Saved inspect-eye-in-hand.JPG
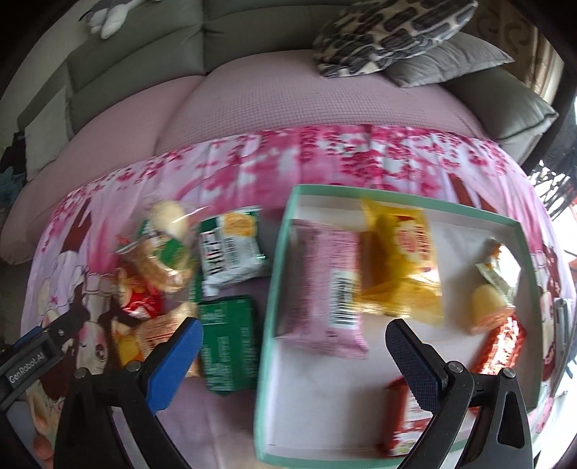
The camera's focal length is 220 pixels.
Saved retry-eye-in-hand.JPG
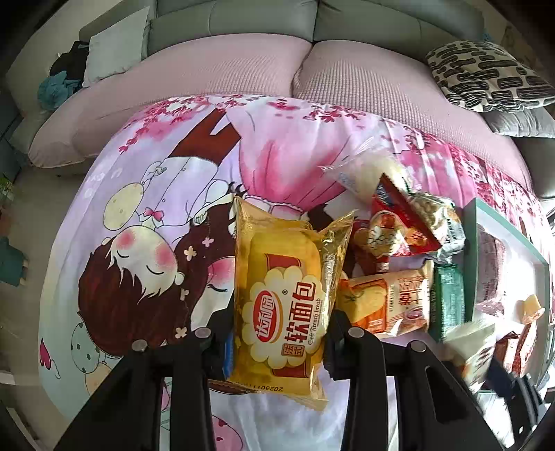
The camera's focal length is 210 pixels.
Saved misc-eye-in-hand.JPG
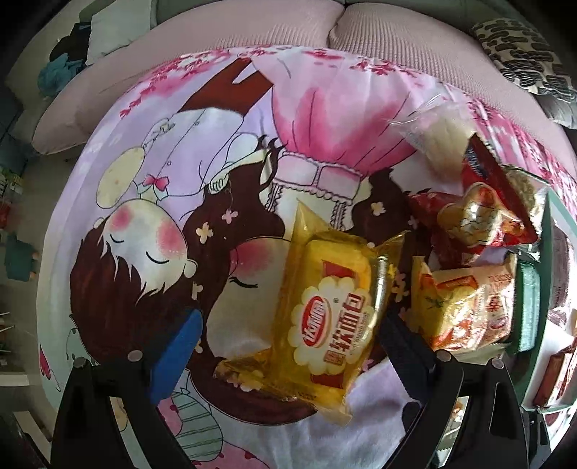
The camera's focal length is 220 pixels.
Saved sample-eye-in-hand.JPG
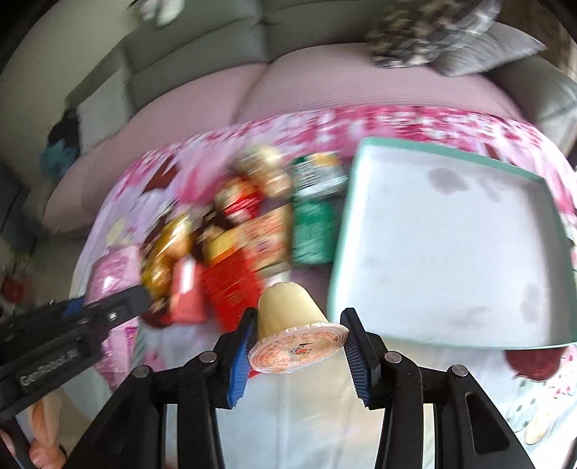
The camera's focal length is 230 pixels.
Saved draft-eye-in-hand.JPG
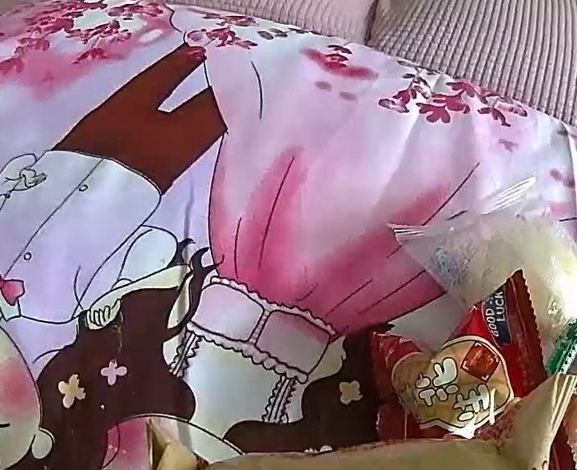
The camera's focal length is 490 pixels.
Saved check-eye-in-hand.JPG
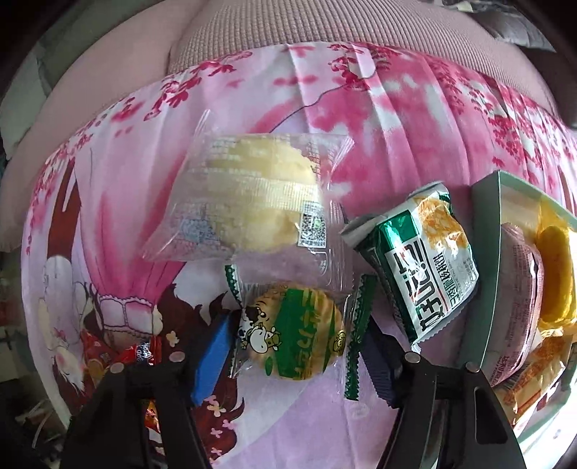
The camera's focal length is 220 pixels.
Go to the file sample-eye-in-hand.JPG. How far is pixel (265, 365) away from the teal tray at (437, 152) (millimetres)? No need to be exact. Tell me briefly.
About 301 mm apart.
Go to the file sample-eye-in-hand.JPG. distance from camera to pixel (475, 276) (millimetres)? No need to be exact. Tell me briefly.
Looks like 173 mm.
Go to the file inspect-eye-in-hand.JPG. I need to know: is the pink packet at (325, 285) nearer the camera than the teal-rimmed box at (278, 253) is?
Yep
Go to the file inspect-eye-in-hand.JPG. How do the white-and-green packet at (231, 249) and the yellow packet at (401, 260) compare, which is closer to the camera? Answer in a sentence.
The yellow packet is the nearer one.
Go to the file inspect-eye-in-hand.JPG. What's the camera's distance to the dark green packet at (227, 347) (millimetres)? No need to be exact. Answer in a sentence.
It's about 146 mm away.
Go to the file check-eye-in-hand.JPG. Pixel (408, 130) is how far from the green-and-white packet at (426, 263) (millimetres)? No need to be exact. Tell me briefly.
Close to 88 mm.
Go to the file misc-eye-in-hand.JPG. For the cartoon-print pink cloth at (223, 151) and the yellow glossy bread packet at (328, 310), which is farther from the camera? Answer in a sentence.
The cartoon-print pink cloth is further away.
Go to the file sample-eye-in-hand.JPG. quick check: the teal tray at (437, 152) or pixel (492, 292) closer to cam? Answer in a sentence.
Pretty sure it's pixel (492, 292).
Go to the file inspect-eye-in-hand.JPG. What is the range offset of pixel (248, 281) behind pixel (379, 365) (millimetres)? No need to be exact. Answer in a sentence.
Depth difference is 39 mm.
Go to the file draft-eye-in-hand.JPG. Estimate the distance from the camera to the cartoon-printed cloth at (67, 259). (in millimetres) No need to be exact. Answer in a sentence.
The camera is 214 mm from the cartoon-printed cloth at (67, 259).
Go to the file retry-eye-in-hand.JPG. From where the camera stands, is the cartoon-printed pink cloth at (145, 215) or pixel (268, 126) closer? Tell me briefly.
The cartoon-printed pink cloth at (145, 215), it seems.
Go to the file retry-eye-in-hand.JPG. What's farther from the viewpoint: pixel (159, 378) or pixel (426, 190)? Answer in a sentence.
Pixel (426, 190) is the farther one.
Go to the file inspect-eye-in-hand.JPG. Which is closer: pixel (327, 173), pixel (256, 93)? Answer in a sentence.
The closer one is pixel (327, 173).
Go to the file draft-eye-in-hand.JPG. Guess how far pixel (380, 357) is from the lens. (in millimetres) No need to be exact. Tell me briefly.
195 mm, roughly.
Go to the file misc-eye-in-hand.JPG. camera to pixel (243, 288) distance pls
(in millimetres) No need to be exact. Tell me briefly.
Depth: 136 mm.
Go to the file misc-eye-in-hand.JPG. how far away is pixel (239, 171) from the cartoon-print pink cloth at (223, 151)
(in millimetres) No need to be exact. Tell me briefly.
About 23 mm.
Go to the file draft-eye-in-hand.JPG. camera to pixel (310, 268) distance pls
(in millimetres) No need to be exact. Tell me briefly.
Around 224 mm.
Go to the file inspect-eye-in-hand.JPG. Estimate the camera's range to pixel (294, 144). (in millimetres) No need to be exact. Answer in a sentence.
The depth is 269 mm.
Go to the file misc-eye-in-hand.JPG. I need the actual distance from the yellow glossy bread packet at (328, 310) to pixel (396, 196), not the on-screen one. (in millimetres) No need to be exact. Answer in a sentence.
It comes to 102 mm.
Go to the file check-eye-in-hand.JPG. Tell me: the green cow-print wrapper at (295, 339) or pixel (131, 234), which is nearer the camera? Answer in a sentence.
The closer one is the green cow-print wrapper at (295, 339).
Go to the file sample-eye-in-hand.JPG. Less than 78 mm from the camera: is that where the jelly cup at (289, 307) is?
Nope
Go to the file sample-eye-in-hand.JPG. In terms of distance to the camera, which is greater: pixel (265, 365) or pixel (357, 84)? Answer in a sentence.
Pixel (357, 84) is deeper.
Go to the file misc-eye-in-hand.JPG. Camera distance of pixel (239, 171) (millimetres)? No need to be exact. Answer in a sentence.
Pixel (239, 171) sits about 150 mm away.
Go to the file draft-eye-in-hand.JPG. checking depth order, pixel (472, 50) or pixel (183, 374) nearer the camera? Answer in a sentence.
The nearer one is pixel (183, 374).
